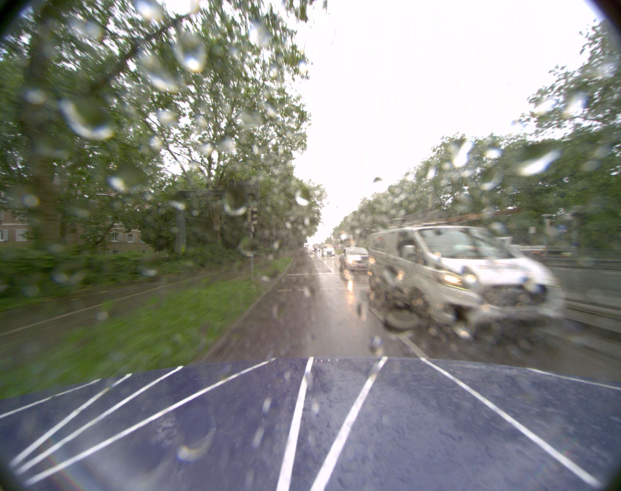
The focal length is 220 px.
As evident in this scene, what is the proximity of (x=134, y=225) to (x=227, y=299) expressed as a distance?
29.6 m

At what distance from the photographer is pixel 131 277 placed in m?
8.88

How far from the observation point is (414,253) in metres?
4.47

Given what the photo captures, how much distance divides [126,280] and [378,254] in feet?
29.5

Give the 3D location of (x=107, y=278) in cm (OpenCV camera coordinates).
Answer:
(-687, 104, 734)

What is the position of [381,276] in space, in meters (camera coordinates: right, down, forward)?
(1.91, 0.77, 5.94)

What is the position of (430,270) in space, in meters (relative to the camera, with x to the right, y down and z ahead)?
(2.05, 0.39, 3.78)

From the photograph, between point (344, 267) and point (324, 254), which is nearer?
point (344, 267)

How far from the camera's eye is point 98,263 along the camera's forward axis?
24.5 feet

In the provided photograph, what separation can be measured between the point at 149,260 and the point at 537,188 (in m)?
53.8

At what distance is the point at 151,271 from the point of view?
936cm

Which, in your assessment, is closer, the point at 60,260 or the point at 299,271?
the point at 60,260

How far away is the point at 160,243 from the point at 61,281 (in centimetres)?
2623

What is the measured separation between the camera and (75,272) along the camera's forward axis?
657 cm

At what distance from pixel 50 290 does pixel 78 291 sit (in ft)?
2.76

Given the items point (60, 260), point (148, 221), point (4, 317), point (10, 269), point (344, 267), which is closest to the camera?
point (4, 317)

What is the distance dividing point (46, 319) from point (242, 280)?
624cm

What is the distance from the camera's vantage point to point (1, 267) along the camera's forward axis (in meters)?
4.82

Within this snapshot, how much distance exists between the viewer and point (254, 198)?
42.9 feet

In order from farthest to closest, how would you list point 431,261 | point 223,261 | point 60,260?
point 223,261 > point 60,260 > point 431,261

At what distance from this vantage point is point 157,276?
10017 mm

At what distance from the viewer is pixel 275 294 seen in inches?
309

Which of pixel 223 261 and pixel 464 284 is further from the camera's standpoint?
pixel 223 261
